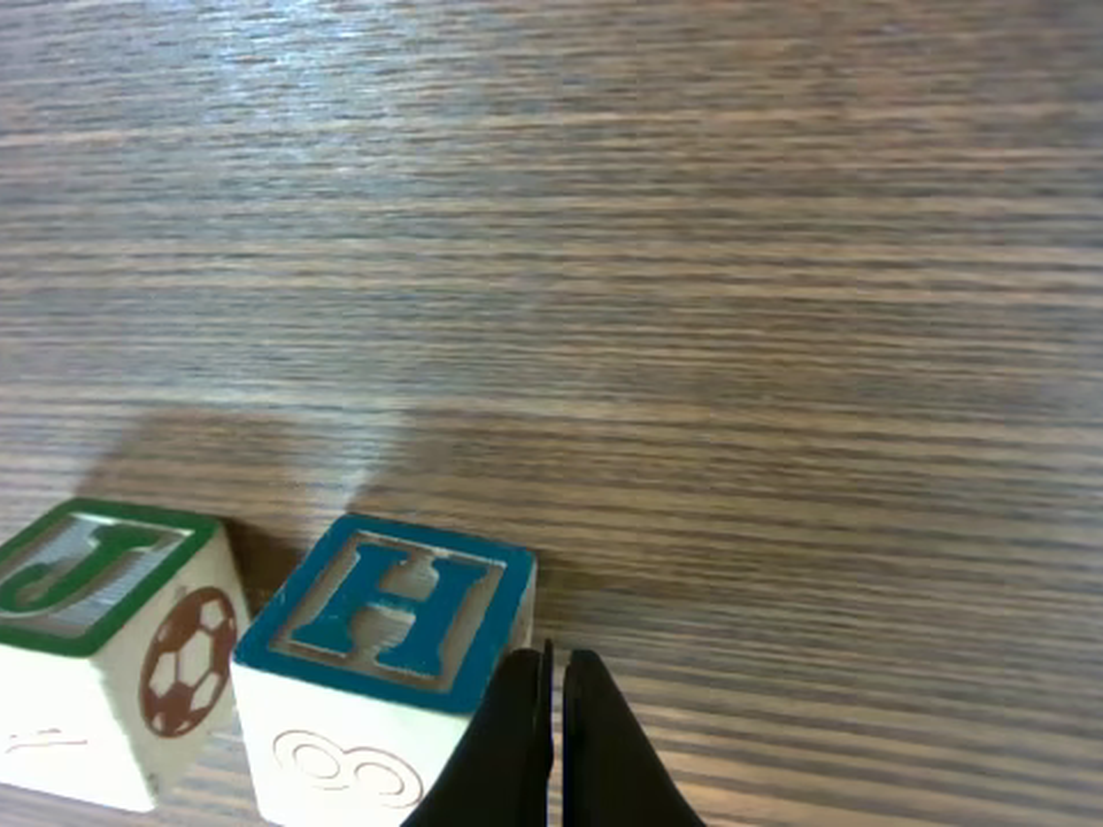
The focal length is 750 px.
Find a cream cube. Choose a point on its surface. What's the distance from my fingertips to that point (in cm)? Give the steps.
Where the fingertips would meet: pixel (553, 685), depth ≈ 9.5 cm
Cream cube: pixel (70, 644), depth ≈ 9.4 cm
Forward = object depth - fingertip depth = 9.4 - 9.5 = -0.1 cm
Right of the fingertips ≈ -6.1 cm
Down from the fingertips ≈ -0.5 cm
Straight-line distance = √(forward² + right² + down²) = √((-0.1)² + (-6.1)² + (-0.5)²) = 6.1 cm
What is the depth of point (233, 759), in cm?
14.7
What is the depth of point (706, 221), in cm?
8.0
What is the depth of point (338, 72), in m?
0.081
